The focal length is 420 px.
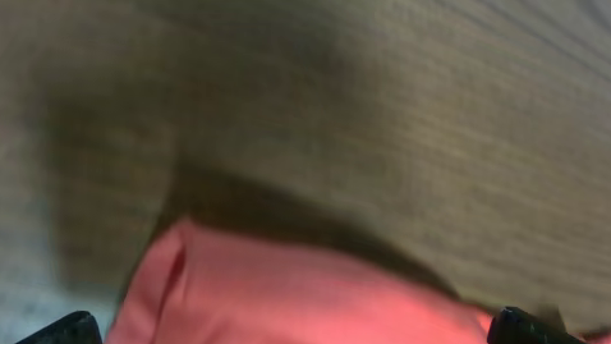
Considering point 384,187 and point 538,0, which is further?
point 538,0

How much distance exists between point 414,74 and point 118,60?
0.430 feet

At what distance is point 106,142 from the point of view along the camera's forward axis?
0.151 meters

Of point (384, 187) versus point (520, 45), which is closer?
point (384, 187)

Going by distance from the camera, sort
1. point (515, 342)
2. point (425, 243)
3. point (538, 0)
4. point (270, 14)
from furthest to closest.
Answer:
1. point (538, 0)
2. point (425, 243)
3. point (270, 14)
4. point (515, 342)

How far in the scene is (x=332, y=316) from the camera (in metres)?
0.182

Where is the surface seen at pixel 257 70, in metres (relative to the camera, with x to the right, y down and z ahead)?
(-0.020, -0.042, 0.173)

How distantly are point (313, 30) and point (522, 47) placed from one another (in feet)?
0.401

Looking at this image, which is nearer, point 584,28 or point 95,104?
point 95,104

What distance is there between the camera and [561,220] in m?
0.236

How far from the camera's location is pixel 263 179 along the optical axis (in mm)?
172

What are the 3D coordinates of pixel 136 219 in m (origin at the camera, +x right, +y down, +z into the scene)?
(-0.064, 0.018, 0.153)

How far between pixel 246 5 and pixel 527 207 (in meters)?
0.178

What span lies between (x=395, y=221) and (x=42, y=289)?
146mm

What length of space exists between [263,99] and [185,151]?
0.127 feet

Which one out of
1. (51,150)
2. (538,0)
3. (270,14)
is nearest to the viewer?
(51,150)

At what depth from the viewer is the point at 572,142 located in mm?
241

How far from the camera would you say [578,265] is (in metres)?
0.240

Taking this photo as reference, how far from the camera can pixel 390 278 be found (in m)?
0.193

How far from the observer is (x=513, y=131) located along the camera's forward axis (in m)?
0.224

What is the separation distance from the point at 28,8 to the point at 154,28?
0.137 feet

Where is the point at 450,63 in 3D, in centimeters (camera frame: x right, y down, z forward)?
(7.2, -5.4, 21.0)

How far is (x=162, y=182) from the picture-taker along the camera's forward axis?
0.158 metres
